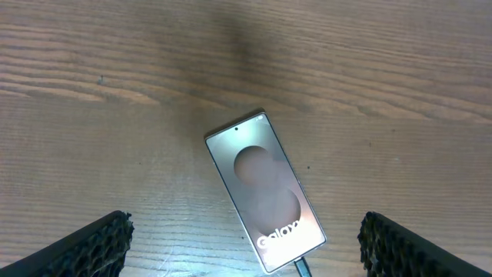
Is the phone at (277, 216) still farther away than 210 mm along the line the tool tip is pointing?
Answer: No.
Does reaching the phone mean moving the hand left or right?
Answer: I'm going with right.
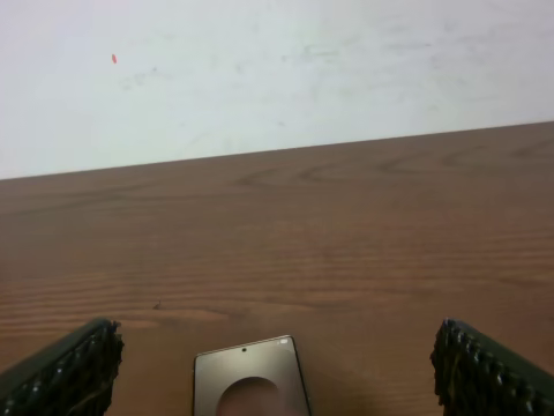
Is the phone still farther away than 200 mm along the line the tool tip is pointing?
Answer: No.
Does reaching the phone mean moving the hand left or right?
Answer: I'm going with left.
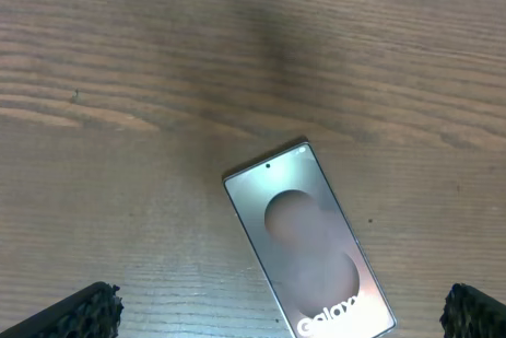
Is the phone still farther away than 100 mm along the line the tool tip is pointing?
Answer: Yes.
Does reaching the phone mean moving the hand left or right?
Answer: I'm going with right.
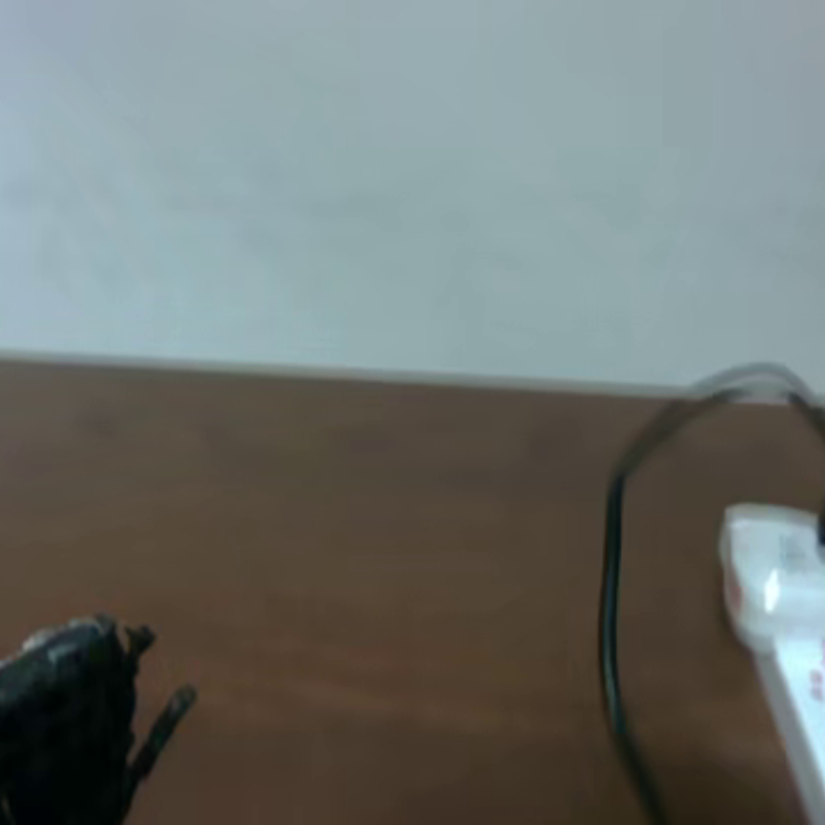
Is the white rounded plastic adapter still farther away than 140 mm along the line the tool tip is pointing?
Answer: Yes.
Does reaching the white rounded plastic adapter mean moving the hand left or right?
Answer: I'm going with right.
